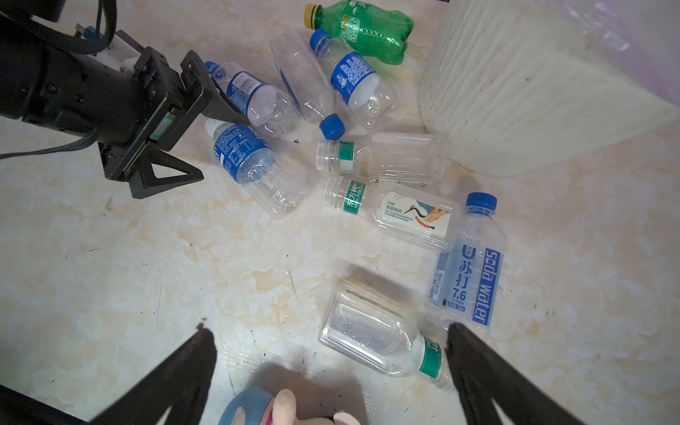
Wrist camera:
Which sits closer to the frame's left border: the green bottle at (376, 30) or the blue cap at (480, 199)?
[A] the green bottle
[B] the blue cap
A
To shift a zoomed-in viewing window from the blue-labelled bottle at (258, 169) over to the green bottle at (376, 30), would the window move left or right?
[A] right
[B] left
A
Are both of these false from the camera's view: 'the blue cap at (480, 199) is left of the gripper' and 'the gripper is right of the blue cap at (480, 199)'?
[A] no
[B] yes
B
